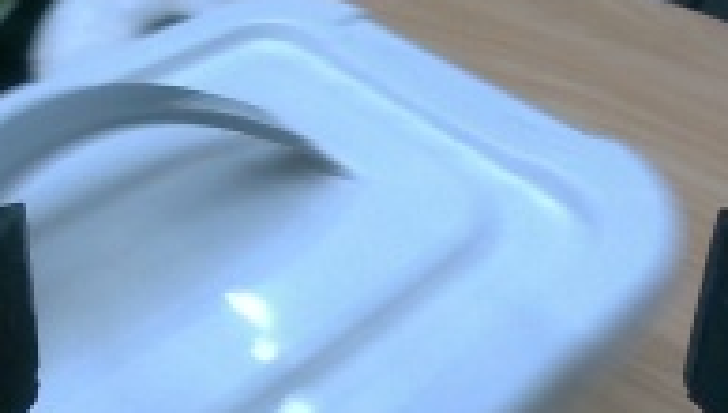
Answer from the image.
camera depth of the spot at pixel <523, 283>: 18.8 cm.
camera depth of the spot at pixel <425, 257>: 19.4 cm.
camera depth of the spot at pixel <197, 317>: 18.5 cm.
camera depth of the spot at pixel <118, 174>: 20.5 cm.
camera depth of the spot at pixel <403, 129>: 22.7 cm.
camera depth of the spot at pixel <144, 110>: 17.7 cm.
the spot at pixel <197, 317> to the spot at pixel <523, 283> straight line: 7.4 cm.
